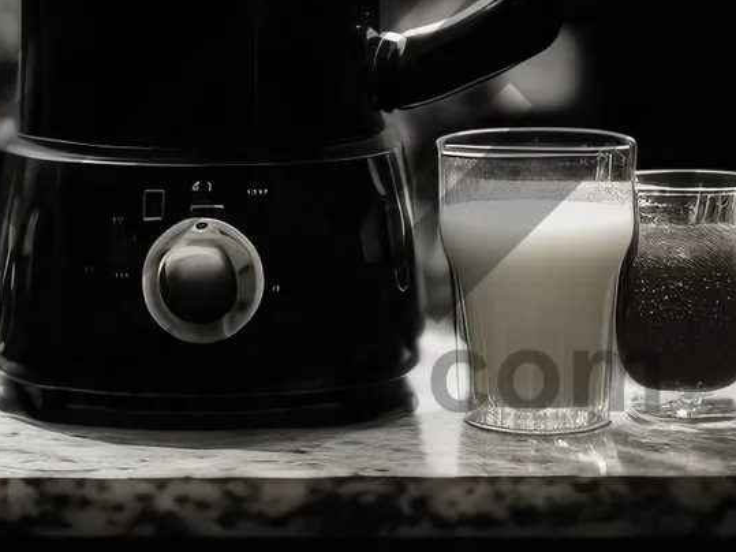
How far back from the lens is the glass of dark liquid at 690,295? (in mm) Roughly is fine. Answer in a sentence. -> Seen from the camera, the glass of dark liquid at 690,295 lies at a depth of 1200 mm.
